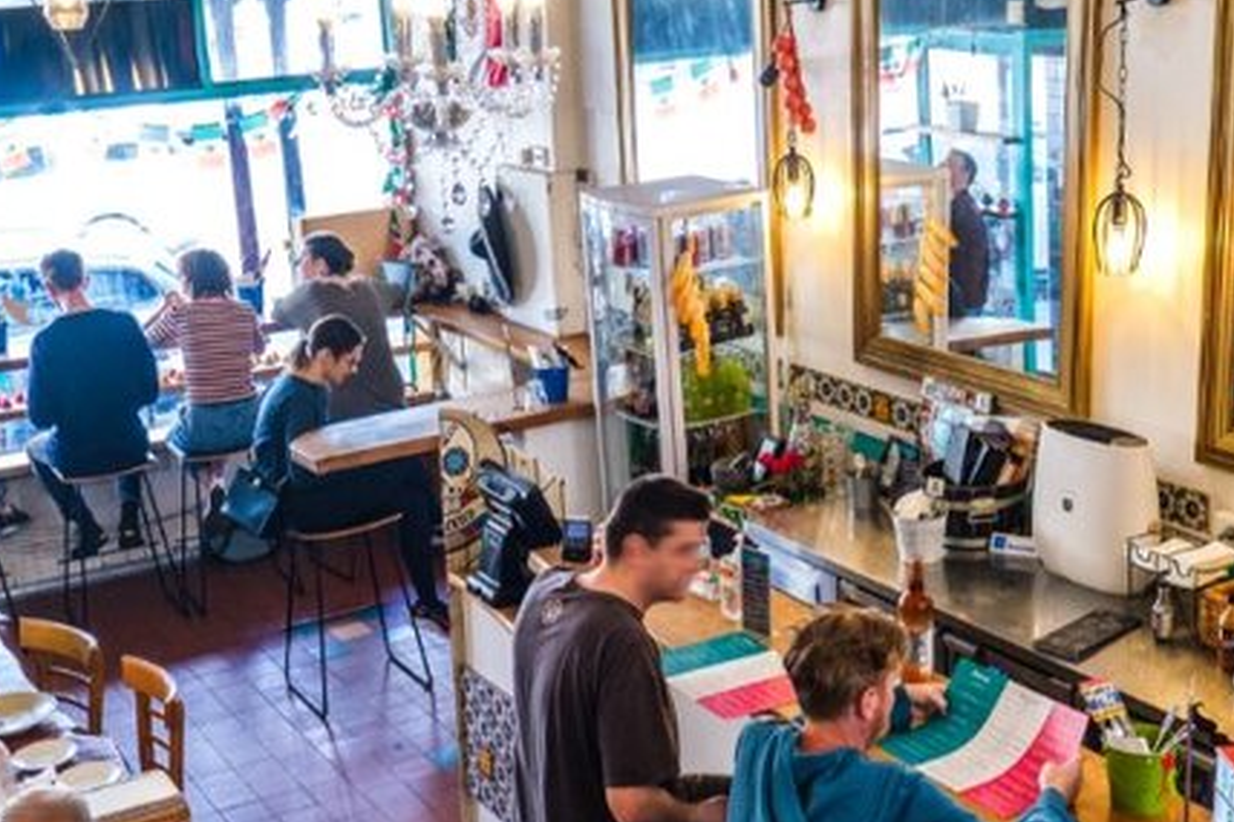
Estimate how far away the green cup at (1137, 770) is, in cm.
373.6
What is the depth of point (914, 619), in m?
4.746
